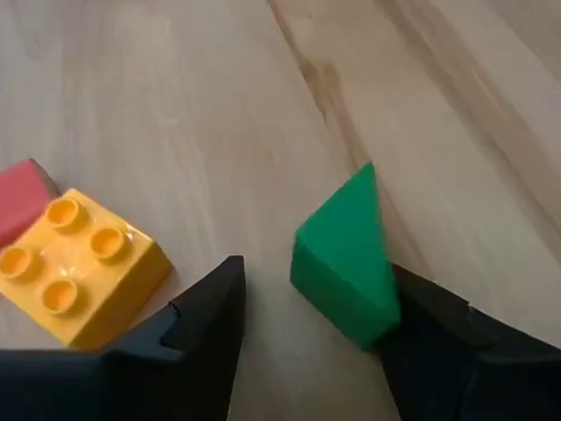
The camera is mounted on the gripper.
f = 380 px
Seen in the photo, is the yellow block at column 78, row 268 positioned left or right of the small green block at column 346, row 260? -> Left.
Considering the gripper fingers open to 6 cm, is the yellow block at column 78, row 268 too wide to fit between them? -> No.
